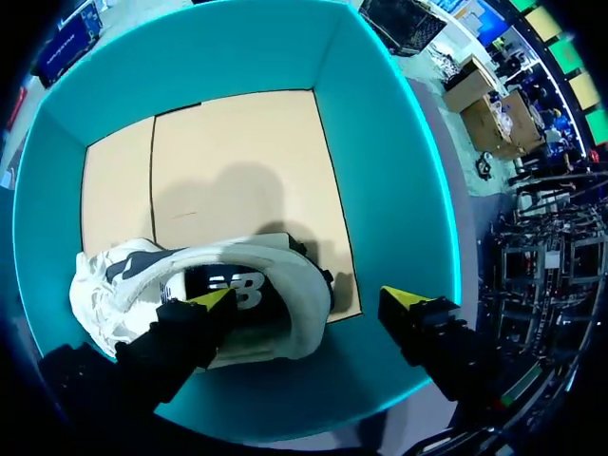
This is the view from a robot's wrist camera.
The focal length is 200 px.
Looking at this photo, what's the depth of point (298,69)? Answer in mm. ~185 mm
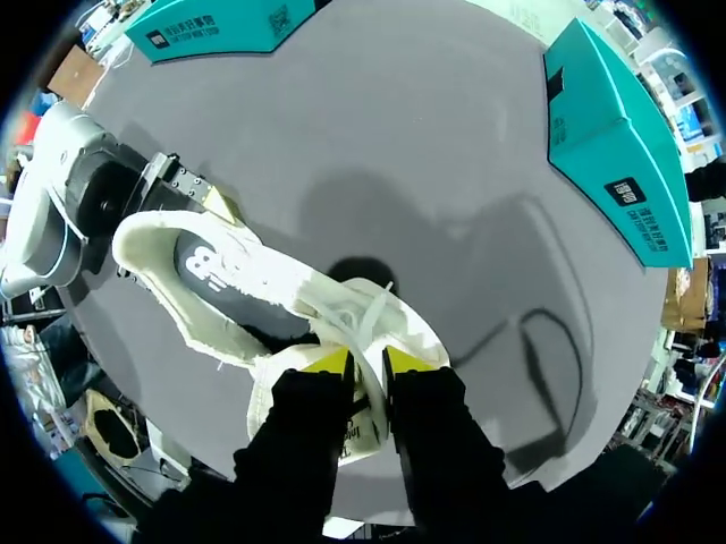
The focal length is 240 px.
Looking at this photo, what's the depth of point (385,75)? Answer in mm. ~224 mm
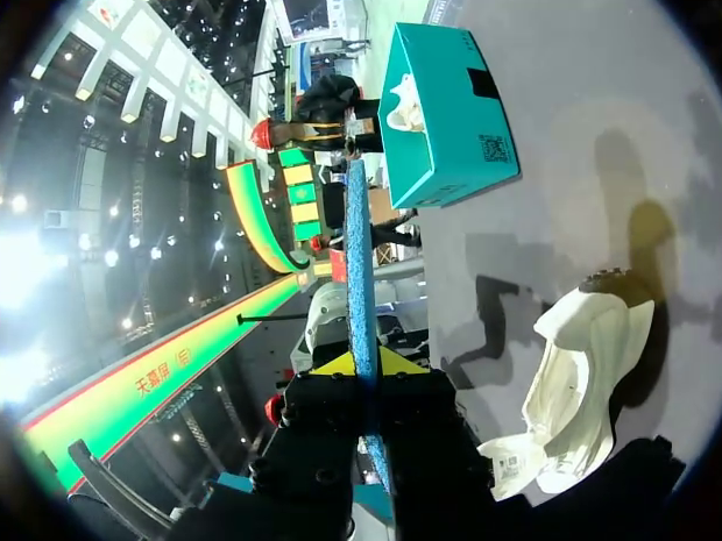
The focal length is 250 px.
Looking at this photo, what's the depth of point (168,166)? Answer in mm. ~4210 mm
